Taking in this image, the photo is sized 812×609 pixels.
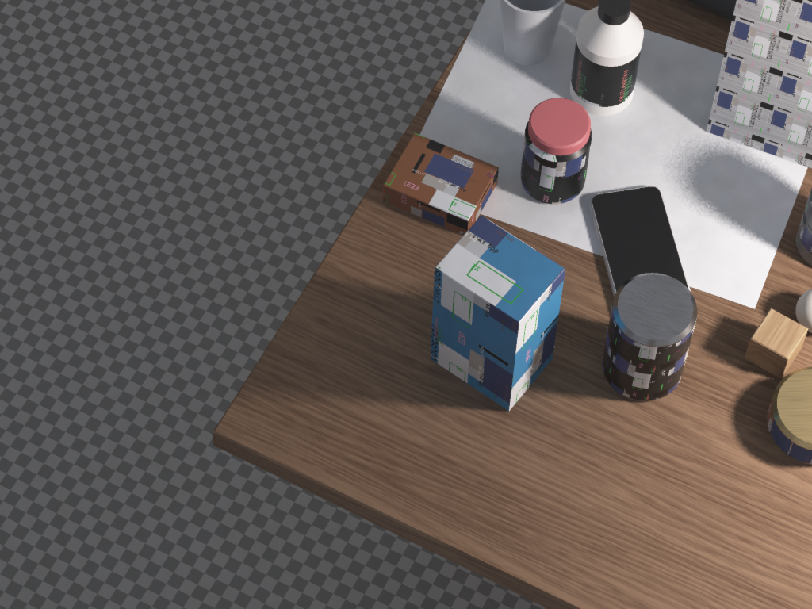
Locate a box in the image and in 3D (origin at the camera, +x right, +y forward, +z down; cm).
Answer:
(496, 312), at (7.6, 181.4, 0.6)

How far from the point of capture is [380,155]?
2.897 m

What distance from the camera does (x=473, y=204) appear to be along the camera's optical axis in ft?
6.617

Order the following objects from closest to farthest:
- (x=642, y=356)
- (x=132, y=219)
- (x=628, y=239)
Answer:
(x=642, y=356) → (x=628, y=239) → (x=132, y=219)

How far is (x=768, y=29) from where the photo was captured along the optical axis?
1934mm

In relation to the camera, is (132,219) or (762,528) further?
(132,219)

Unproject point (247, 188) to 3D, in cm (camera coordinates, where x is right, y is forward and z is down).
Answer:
(-21.2, 286.8, -15.5)

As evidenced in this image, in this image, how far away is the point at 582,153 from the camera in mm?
1988

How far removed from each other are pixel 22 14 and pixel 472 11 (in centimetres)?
62.9

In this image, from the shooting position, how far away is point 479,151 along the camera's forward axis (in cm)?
208.2

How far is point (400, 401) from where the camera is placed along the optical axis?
6.380 ft

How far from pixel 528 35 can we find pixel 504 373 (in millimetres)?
376

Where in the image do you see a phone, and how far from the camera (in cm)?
(636,235), 202.7 cm

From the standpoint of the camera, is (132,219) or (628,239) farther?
(132,219)

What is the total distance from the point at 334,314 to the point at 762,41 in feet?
1.520

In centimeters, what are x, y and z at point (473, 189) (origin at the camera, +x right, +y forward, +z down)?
(6.3, 202.6, -10.9)

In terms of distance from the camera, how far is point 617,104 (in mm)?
2093

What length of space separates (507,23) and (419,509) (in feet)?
1.637

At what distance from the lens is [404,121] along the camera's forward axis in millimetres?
2925
